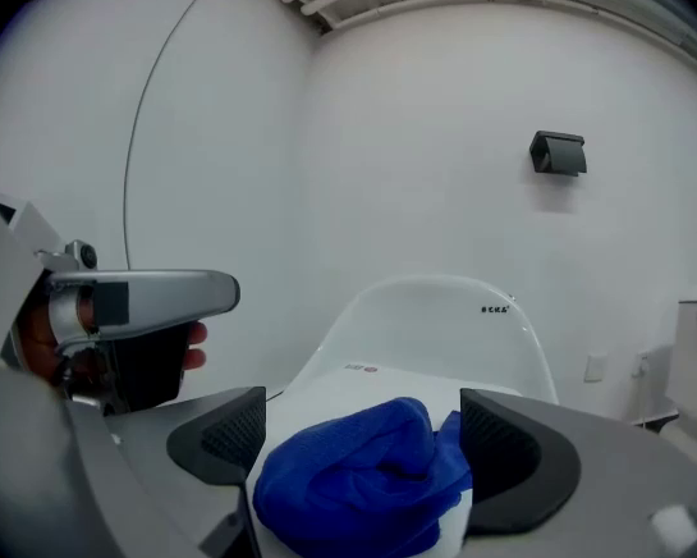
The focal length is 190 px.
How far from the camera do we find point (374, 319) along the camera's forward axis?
38.7cm

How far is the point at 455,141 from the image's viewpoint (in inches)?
21.68

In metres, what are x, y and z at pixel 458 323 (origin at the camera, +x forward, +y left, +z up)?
(0.313, -0.199, -0.079)

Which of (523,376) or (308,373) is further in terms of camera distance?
(308,373)

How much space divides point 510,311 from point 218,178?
3.082 feet

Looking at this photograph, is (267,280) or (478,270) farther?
(267,280)

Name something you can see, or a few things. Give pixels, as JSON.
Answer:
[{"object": "cloth", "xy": [353, 486]}]

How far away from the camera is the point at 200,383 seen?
527 mm

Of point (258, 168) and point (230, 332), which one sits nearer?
point (230, 332)

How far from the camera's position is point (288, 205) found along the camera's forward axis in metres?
0.91

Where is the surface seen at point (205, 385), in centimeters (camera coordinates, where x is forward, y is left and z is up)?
(54.1, 51.1, -36.6)

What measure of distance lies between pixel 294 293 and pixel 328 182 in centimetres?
52.5

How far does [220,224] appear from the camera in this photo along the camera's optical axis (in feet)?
2.08

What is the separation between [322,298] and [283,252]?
0.30 m

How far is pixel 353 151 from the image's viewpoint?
2.439 ft

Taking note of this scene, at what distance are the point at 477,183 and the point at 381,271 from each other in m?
0.45

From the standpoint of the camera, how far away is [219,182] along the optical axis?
616 mm

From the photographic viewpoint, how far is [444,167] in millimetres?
576
